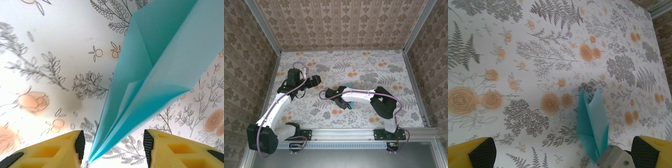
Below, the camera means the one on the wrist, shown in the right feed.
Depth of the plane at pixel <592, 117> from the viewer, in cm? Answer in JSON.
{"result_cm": 35.9}
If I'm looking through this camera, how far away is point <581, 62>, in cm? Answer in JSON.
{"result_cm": 38.7}
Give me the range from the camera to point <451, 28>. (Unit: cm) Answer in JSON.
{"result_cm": 23.8}
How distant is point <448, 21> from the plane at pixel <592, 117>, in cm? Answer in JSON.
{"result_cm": 31.5}
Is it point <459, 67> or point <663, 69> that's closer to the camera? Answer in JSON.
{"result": "point <459, 67>"}
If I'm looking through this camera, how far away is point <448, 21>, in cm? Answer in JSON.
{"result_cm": 23.7}
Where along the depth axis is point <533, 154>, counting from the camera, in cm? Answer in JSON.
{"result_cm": 26.7}
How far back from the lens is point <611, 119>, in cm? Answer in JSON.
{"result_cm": 40.5}
